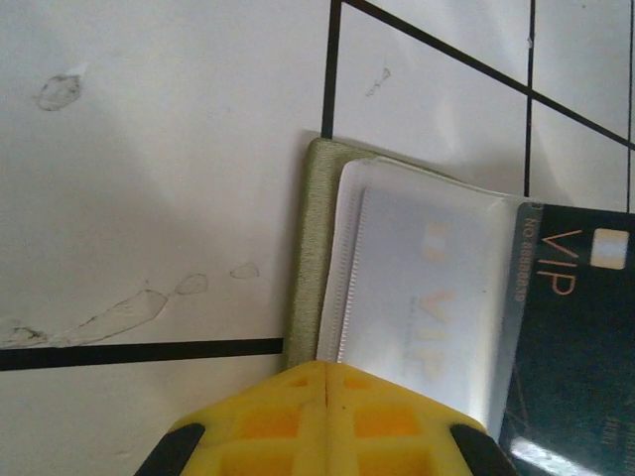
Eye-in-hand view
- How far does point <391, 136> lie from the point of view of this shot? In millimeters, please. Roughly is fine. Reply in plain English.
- The depth of point <391, 136> is 122 millimetres.
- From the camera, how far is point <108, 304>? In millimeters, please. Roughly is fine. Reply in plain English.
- In camera coordinates, point <108, 304> has a depth of 80 millimetres.
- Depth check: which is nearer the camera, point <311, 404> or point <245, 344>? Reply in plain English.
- Comparing point <311, 404> with point <245, 344>, the nearer to the camera is point <311, 404>.
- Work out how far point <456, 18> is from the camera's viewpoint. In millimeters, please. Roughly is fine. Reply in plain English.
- Relative to the camera, point <456, 18> sits at a depth of 140 millimetres.
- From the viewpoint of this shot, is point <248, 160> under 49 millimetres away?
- No.
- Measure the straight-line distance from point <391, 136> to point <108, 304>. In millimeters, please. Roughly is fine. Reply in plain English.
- The straight-line distance between point <391, 136> and point <108, 304> is 91 millimetres.
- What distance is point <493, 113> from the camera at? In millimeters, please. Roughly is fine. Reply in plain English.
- Point <493, 113> sits 150 millimetres from the camera.
